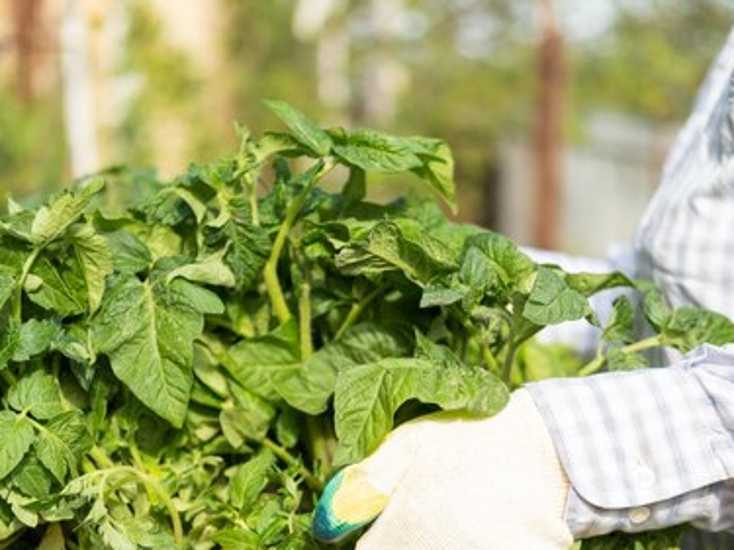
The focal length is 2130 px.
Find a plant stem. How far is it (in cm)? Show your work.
Pixel: (280, 243)
Edge pixels: (271, 310), (323, 163)
Size in pixels = √((323 - 271)² + (310 - 163)²) = 156 px
Real size ≈ 8.9 cm
Distance from the camera = focal length · real size / size in pixels = 2130 · 8.9 / 156 = 121.5 cm
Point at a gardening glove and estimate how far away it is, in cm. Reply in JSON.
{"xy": [451, 531], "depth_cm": 110.3}
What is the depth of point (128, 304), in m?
1.155
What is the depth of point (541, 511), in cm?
112.1
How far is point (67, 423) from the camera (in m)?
1.143
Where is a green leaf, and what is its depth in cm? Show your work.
Pixel: (398, 388)
Edge pixels: (335, 415), (500, 380)
Size in pixels = √((500 - 335)² + (415 - 380)²) = 169 px
Real size ≈ 8.9 cm
Distance from the camera = focal length · real size / size in pixels = 2130 · 8.9 / 169 = 112.2 cm
